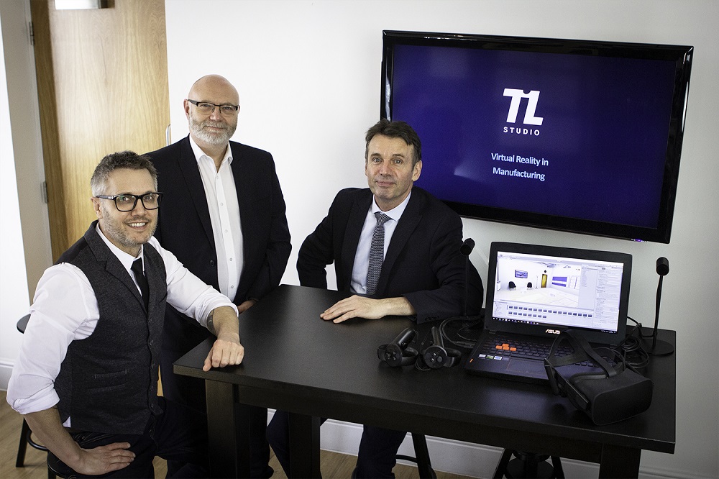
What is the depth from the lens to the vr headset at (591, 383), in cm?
164.1
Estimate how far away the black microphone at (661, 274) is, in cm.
207.4
